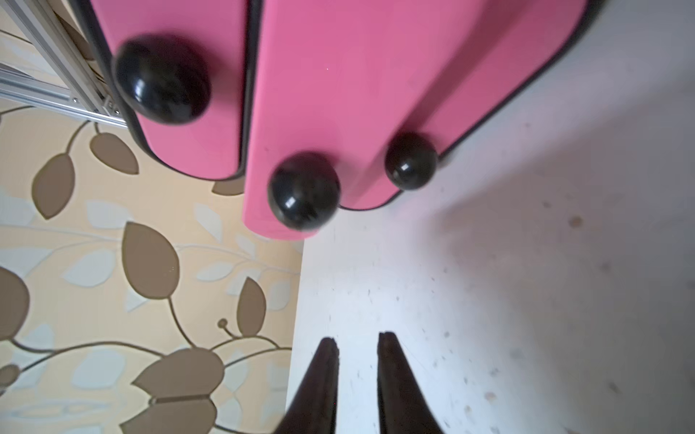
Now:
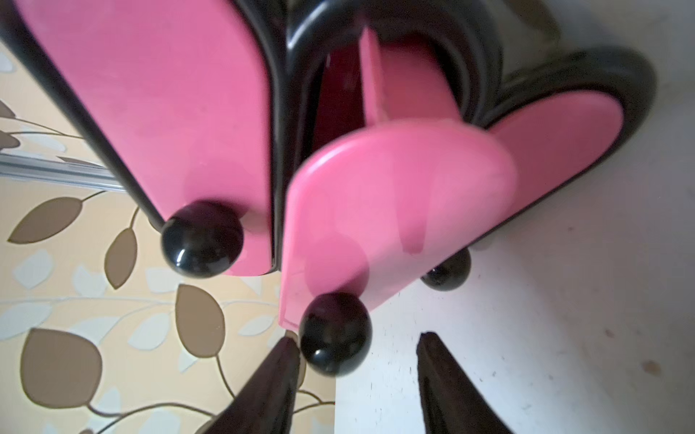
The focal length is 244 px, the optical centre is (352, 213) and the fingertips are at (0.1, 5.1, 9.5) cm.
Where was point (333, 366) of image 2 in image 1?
[299, 219]
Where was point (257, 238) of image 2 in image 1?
[225, 113]
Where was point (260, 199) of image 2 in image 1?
[233, 48]
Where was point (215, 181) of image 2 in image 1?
[185, 12]
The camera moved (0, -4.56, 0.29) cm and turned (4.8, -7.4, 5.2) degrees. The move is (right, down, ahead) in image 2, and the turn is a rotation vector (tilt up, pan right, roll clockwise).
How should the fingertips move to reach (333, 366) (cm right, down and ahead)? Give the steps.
Match in image 1: (299, 219)
Lens distortion: small
Without the rotation = (299, 219) rotated by (-4.8, 7.4, -5.2) degrees = (333, 243)
Parallax in y = 243 - 366 = -123 px
Pixels from centre = 243 - 213 = 30 px
Depth = (focal length * move down - pixels from centre * move ahead) / parallax = (244 * (-4.56) - 30 * 0.29) / (-123) = (-1112.64 - 8.7) / (-123) = -1121.34 / (-123) = 9.1 cm
Right of the camera: about -0.7 cm
Down from the camera: about 5.4 cm
Offset = (right, down, depth) - fingertips = (-0.7, 5.4, 9.1) - (0.1, 5.1, 9.5) = (-0.8, 0.3, -0.4) cm
Would the fingertips close on that exact spot? yes
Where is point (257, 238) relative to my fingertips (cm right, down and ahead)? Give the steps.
Match in image 1: (225, 113)
Lens distortion: small, but non-square pixels can throw off triangulation
Estimated depth: about 11.7 cm
Right of the camera = (x - centre x) * depth / focal length = (257 - 352) * 11.7 / 244 = -4.6 cm
Down from the camera = (y - centre y) * depth / focal length = (238 - 213) * 11.7 / 244 = 1.2 cm
Offset = (right, down, depth) - fingertips = (-4.6, 1.2, 11.7) - (0.1, 5.1, 9.5) = (-4.7, -3.9, 2.2) cm
Would the fingertips close on that exact spot? no
